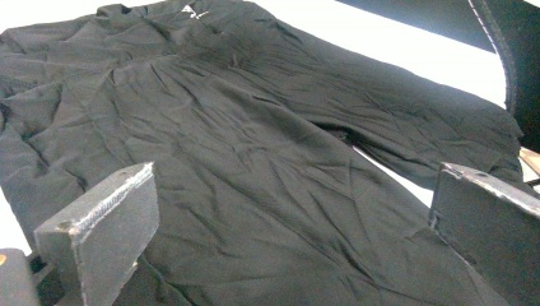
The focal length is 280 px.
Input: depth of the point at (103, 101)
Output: 8.4 inches
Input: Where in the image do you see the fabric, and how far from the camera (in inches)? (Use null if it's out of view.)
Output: (255, 166), 7.6 inches
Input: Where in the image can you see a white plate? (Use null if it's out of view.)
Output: null
